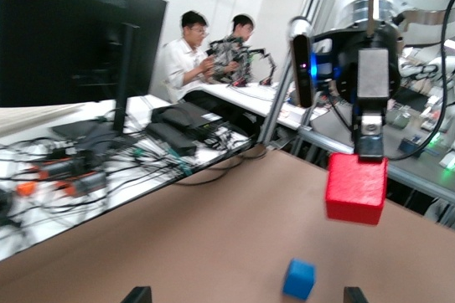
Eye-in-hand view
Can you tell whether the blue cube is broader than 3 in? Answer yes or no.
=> No
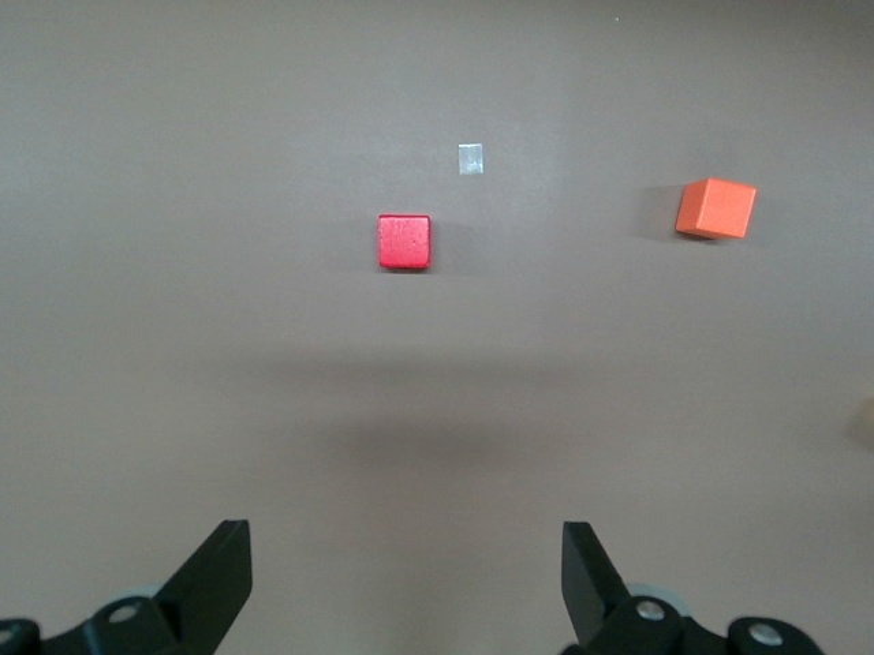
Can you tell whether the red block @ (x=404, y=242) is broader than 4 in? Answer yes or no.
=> No
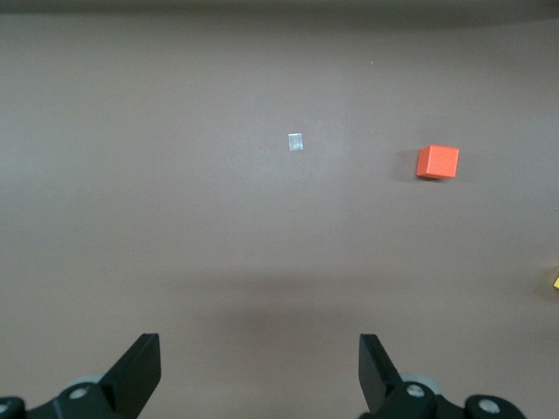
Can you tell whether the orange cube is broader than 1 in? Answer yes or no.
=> Yes
